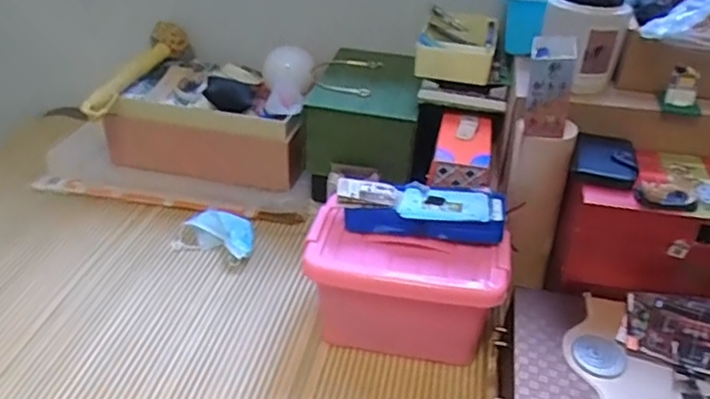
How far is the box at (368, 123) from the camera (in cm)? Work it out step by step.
Opposite edges: (383, 52), (383, 178)
Physical size ≈ 22.6 cm
Size in the image = 178 - 52 = 126 px
Focal length ≈ 600 px
Depth = focal length × physical size / size in the image = 600 × 22.6 / 126 = 107.6 cm
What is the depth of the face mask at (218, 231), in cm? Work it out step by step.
Opposite edges: (181, 228), (254, 241)
Physical size ≈ 12.3 cm
Size in the image = √((254 - 181)² + (241 - 228)²) = 74 px
Depth = focal length × physical size / size in the image = 600 × 12.3 / 74 = 99.7 cm
